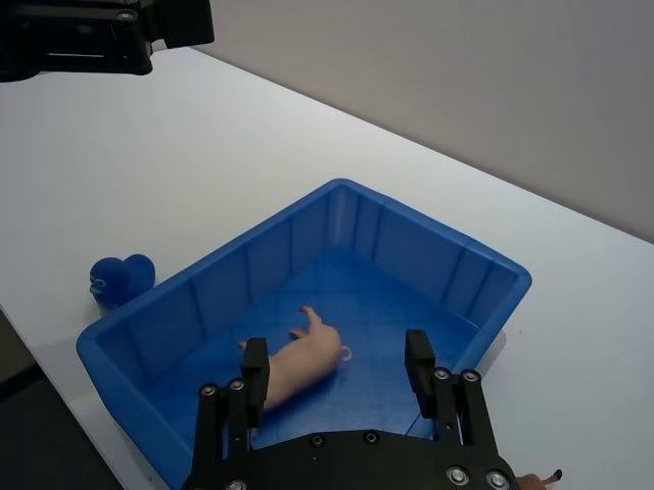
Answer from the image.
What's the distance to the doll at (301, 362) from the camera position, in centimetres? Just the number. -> 26.4
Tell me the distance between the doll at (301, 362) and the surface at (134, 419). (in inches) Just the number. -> 4.1
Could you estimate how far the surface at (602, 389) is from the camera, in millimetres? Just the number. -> 297
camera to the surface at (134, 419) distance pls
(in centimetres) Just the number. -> 19.2
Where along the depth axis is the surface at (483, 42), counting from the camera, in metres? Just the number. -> 0.460
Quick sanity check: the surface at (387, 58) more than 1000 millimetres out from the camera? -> no
